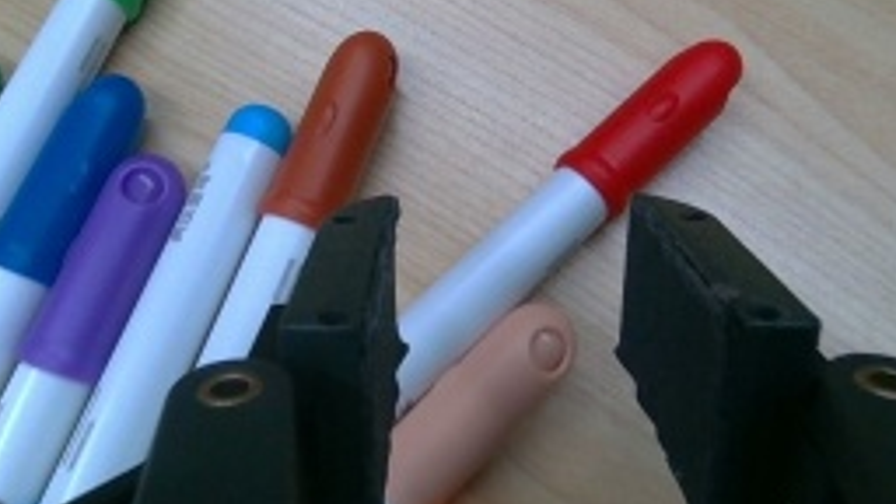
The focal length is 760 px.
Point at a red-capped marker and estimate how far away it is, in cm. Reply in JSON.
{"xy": [631, 145], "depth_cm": 16.2}
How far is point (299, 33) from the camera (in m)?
0.183
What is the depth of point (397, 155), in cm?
17.3
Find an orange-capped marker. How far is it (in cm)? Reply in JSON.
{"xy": [341, 124], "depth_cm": 16.1}
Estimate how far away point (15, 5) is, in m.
0.187
